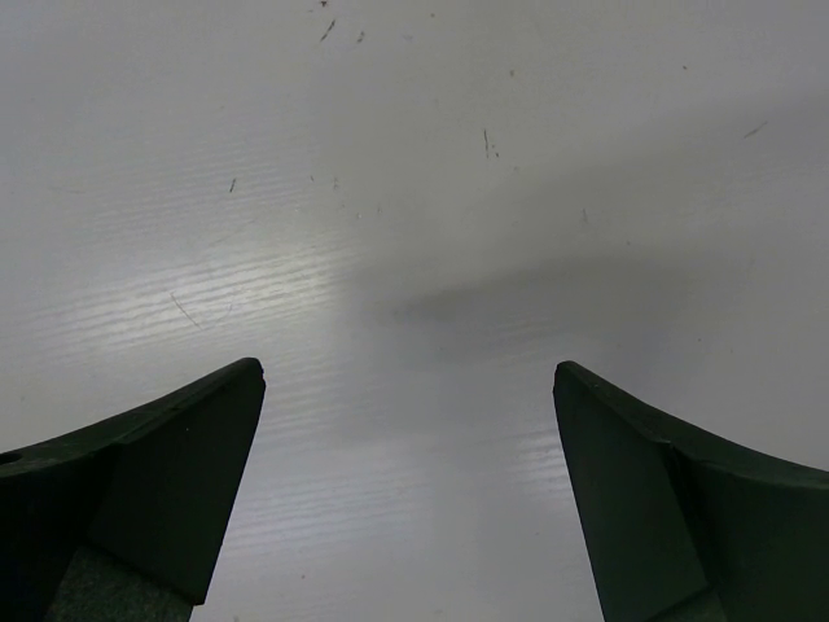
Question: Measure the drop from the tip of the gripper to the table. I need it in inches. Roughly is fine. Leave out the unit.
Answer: 3

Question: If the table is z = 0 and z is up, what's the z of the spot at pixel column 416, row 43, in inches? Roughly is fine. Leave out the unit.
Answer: 0

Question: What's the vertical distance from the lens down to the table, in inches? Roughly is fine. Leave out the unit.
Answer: 9

